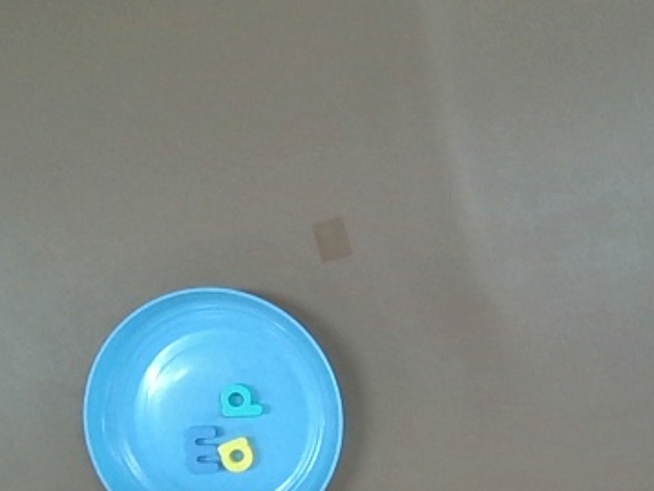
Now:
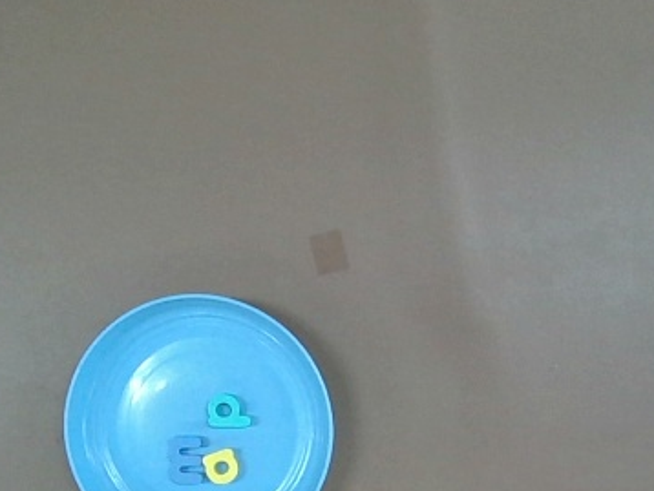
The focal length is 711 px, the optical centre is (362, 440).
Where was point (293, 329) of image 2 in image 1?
[300, 317]
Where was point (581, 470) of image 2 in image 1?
[592, 444]
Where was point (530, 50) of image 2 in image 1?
[525, 23]
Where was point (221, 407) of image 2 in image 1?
[234, 397]
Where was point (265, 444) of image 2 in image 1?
[278, 431]
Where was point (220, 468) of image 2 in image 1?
[235, 456]
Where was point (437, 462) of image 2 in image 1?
[447, 442]
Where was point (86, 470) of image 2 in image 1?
[107, 463]
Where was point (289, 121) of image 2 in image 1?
[287, 111]
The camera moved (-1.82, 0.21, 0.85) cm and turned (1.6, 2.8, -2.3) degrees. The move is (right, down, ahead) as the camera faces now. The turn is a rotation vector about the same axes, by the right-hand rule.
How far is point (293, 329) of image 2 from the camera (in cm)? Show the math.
Same point in image 1: (300, 317)
Lens distortion: small
With the camera's turn undone = (300, 317) rotated by (-1.6, -2.8, 2.3) degrees = (270, 334)
Shift in x = 270 − 293 = -23 px
Pixels from centre = 270 − 362 = -92 px
Depth = (focal length × move right − pixels from centre × move ahead) ÷ shift = (711 × (-1.82) − (-92) × 0.85) ÷ (-23) = (-1294.02 − (-78.2)) ÷ (-23) = -1215.82 ÷ (-23) = 52.9 cm
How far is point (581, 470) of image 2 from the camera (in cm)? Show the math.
Same point in image 1: (592, 444)
Lens distortion: small
With the camera's turn undone = (592, 444) rotated by (-1.6, -2.8, 2.3) degrees = (554, 472)
Shift in x = 554 − 581 = -27 px
Pixels from centre = 554 − 362 = 192 px
Depth = (focal length × move right − pixels from centre × move ahead) ÷ shift = (711 × (-1.82) − 192 × 0.85) ÷ (-27) = (-1294.02 − 163.2) ÷ (-27) = -1457.22 ÷ (-27) = 54.0 cm
